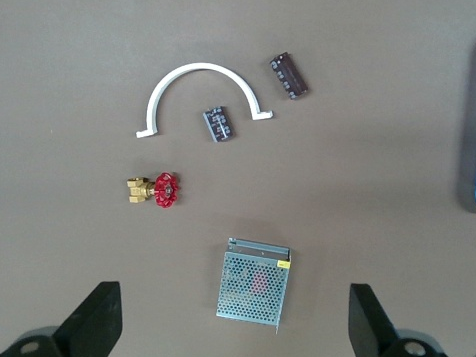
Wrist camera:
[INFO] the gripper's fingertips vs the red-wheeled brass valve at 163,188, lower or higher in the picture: lower
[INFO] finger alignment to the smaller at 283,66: 43 millimetres right and 156 millimetres up
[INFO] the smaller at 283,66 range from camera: 537 millimetres
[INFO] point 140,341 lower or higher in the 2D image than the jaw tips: lower
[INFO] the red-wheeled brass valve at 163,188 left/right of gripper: left
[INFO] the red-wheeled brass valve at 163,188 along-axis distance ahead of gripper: 401 millimetres
